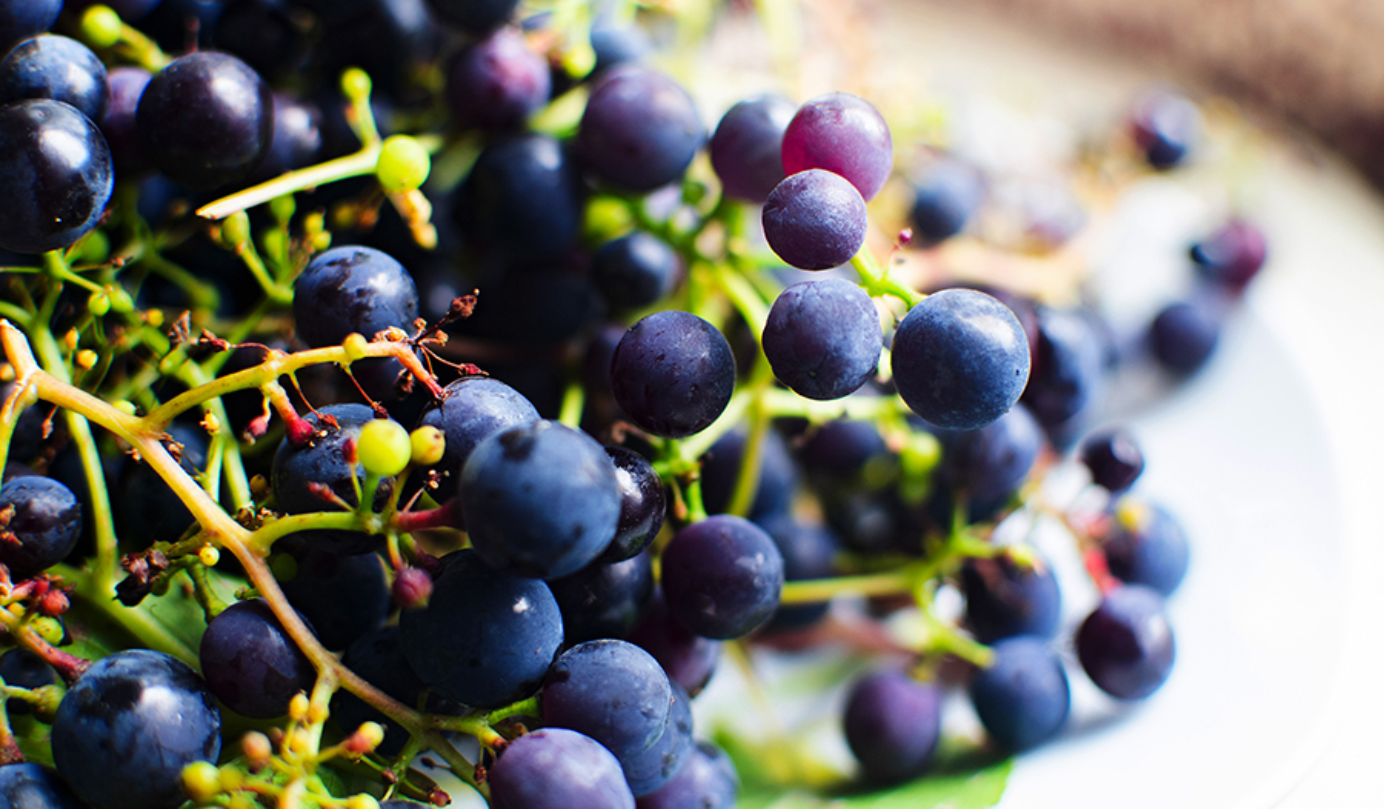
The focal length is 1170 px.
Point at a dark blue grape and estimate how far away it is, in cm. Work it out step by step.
Position in the image: (482, 634)
Endpoints: (399, 626), (562, 640)
Apparent size = √((562 − 399)² + (640 − 626)²) = 164 px
Physical size ≈ 1.4 cm
Depth = focal length × physical size / apparent size = 1170 × 1.4 / 164 = 10.0 cm
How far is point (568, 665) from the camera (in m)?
0.106
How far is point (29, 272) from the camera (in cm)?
11.7
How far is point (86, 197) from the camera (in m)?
0.109
